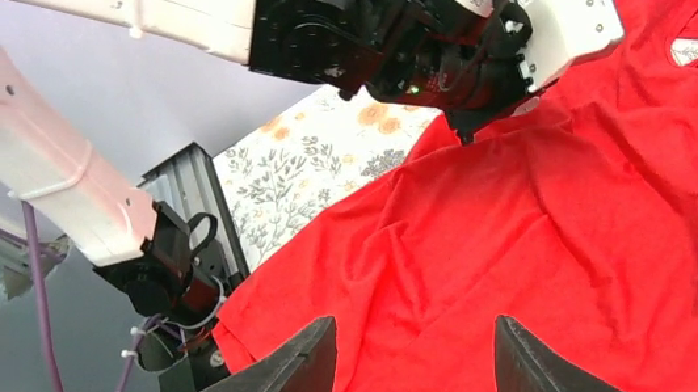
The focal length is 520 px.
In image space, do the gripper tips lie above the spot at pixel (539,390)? Yes.
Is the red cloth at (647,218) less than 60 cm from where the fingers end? Yes.
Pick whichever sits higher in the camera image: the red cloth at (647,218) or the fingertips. The red cloth at (647,218).
